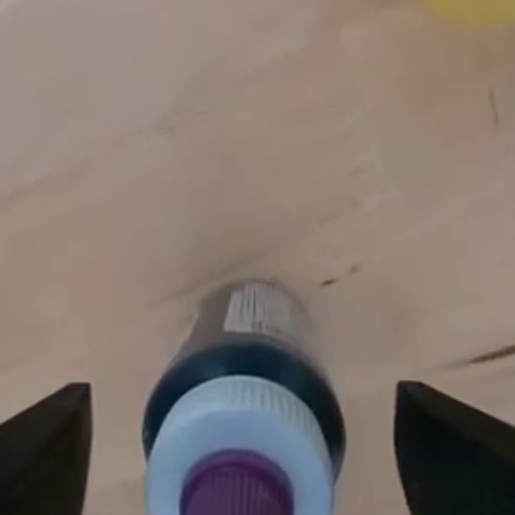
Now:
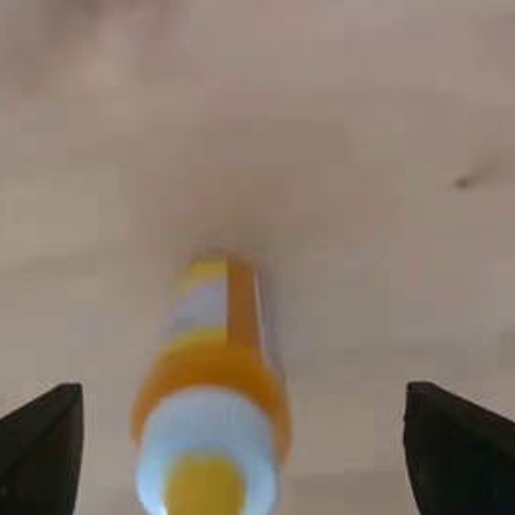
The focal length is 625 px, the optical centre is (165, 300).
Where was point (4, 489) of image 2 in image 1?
on the gripper
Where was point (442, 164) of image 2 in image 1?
out of view
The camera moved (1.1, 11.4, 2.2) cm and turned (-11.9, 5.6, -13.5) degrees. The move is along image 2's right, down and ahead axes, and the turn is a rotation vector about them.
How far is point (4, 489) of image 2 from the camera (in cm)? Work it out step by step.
Same point in image 1: it moves with the camera, so can't triangulate
Depth by eye ≈ 6.8 cm
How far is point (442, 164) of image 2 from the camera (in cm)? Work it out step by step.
Same point in image 1: out of view, so can't triangulate
Depth by eye ≈ 18.5 cm
